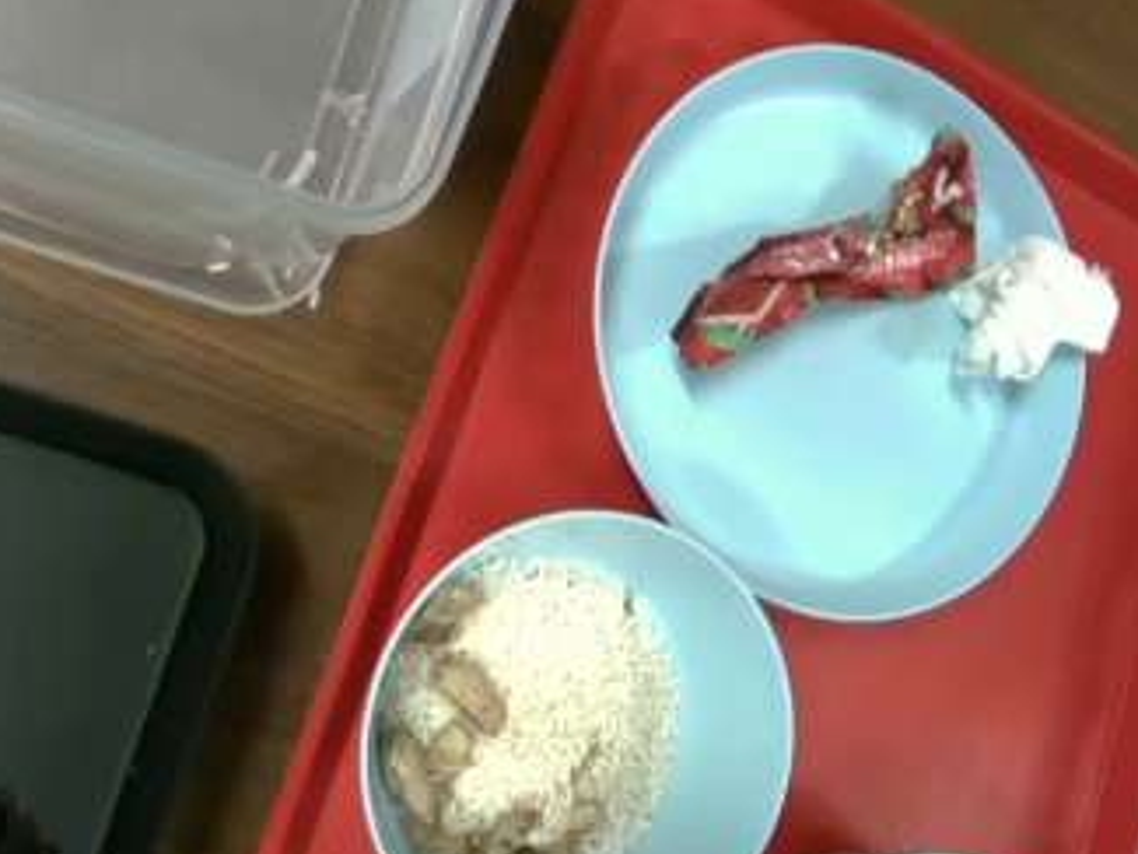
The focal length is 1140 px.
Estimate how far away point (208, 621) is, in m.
0.297
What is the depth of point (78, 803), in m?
0.287
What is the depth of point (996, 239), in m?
0.389
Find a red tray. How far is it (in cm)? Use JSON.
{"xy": [989, 708], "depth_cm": 39.8}
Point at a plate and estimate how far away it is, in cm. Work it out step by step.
Pixel: (856, 467)
Endpoints: (787, 49), (884, 618)
Size in the image = sqrt((884 - 787)^2 + (618 - 49)^2) = 577 px
True size: about 18.4 cm
Distance from the camera = focal length * true size / size in the image = 1140 * 18.4 / 577 = 36.4 cm
